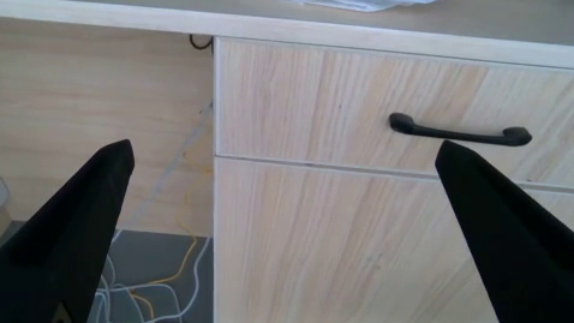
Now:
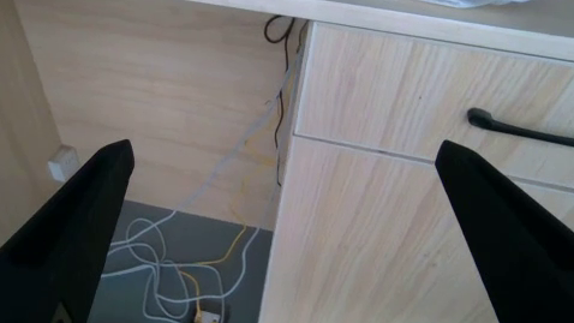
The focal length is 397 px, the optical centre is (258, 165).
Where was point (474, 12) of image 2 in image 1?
[384, 15]
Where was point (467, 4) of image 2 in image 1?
[375, 7]
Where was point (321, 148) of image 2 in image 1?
[246, 166]
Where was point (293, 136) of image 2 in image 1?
[215, 157]
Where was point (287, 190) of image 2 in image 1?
[218, 212]
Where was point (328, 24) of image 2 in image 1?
[232, 39]
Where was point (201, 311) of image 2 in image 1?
out of view
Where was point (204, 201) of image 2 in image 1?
[150, 216]
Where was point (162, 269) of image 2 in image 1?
[113, 295]
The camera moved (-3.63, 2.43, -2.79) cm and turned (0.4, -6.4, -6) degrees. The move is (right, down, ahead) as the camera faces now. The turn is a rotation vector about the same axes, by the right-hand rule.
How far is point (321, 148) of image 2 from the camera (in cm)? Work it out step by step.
Match in image 1: (246, 166)
Lens distortion: small
With the camera's turn undone = (246, 166) rotated by (-0.4, 6.4, 6) degrees = (290, 170)
Shift in x = 290 - 321 = -31 px
Pixels from centre = 290 - 258 = 32 px
Depth = (focal length * move right - pixels from centre * move ahead) / shift = (397 * (-3.63) - 32 * (-2.79)) / (-31) = (-1441.11 - (-89.28)) / (-31) = -1351.83 / (-31) = 43.6 cm
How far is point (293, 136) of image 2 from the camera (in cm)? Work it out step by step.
Match in image 1: (215, 157)
Lens distortion: small
With the camera's turn undone = (215, 157) rotated by (-0.4, 6.4, 6) degrees = (260, 158)
Shift in x = 260 - 293 = -33 px
Pixels from centre = 260 - 258 = 2 px
Depth = (focal length * move right - pixels from centre * move ahead) / shift = (397 * (-3.63) - 2 * (-2.79)) / (-33) = (-1441.11 - (-5.58)) / (-33) = -1435.53 / (-33) = 43.5 cm
